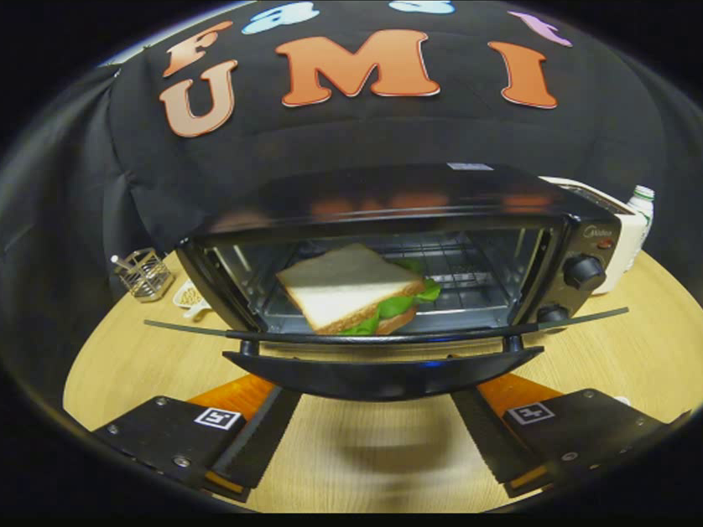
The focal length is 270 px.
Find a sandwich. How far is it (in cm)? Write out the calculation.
Location: (356, 291)
Edge pixels: (302, 312), (423, 270)
Apparent size = √((423 - 302)² + (312 - 270)²) = 128 px
Physical size ≈ 12.3 cm
Distance from the camera = focal length × physical size / apparent size = 270 × 12.3 / 128 = 25.9 cm
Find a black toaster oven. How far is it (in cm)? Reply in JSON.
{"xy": [554, 235], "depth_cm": 16.4}
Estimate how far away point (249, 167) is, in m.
0.573
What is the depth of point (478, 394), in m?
0.098
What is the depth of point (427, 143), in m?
0.509
